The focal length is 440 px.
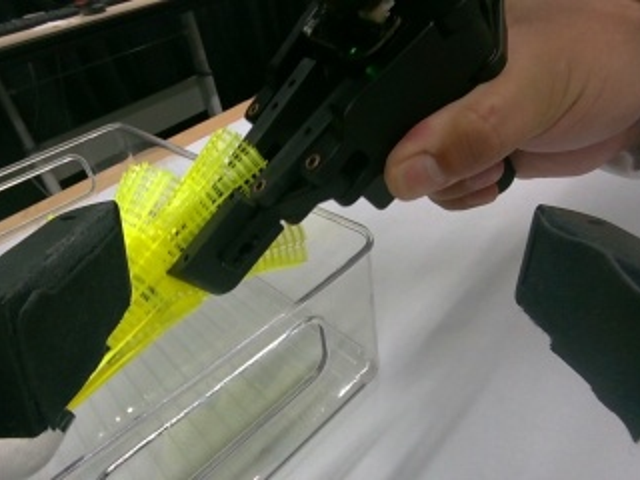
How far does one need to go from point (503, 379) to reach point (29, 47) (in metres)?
1.315

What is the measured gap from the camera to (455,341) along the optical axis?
0.699 feet

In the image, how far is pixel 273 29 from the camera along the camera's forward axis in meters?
1.953

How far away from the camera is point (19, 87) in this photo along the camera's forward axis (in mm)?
1423

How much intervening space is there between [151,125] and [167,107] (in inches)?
4.06

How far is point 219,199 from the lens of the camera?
0.503 ft

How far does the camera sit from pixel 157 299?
0.499ft

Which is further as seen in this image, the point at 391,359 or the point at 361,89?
the point at 391,359

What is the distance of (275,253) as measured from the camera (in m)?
0.181

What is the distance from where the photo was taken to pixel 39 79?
146.6 cm

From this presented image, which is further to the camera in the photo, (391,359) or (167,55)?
(167,55)

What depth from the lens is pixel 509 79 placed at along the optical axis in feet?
0.431

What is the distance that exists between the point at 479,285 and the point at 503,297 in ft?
0.046

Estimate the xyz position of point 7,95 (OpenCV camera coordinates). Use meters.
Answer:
(-1.002, -0.465, 1.317)

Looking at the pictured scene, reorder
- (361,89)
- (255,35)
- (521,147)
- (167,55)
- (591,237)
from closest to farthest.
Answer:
(591,237), (361,89), (521,147), (167,55), (255,35)

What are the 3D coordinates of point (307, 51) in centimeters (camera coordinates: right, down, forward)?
(-0.5, -7.2, 16.5)

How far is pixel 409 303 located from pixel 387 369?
0.044m

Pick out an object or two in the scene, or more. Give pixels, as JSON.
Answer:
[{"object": "clear plastic bin", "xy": [339, 331]}, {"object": "yellow mesh shuttlecock", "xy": [169, 211]}]
